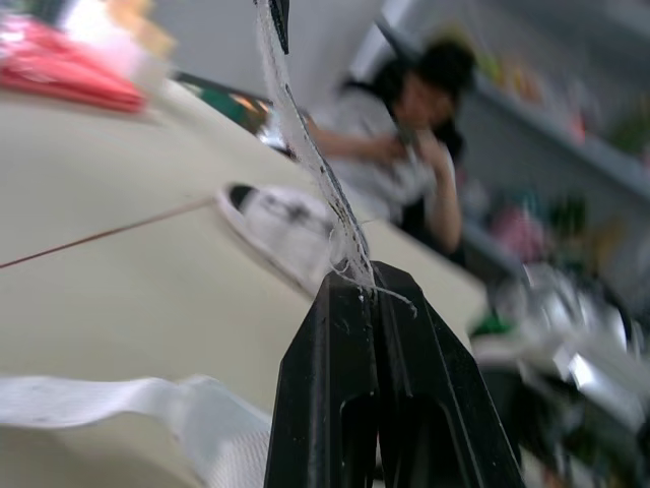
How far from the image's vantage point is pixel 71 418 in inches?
5.88

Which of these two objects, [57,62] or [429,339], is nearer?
[429,339]

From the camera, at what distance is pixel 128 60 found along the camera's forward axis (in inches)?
20.28

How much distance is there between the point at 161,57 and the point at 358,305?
1.942 ft

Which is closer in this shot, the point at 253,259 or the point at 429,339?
the point at 429,339

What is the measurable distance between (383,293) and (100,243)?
253mm

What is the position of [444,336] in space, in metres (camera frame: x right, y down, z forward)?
(0.020, 0.015, 0.067)

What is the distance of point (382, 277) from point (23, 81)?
17.86 inches

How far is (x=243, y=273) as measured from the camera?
13.29 inches

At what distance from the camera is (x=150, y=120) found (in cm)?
51.0

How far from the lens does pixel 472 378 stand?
6.2cm

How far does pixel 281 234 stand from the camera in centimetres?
36.7

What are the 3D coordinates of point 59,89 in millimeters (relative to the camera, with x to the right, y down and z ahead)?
(-277, -160, 408)

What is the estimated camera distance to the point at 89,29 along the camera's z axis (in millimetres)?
508

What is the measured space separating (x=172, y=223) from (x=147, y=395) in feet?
0.713

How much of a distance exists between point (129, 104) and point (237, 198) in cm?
21.6

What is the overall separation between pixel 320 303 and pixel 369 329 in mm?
11

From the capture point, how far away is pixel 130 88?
0.496m

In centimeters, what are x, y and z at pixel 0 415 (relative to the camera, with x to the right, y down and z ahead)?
(-12.2, 6.4, 14.8)

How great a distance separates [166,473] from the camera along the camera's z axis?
6.75 inches
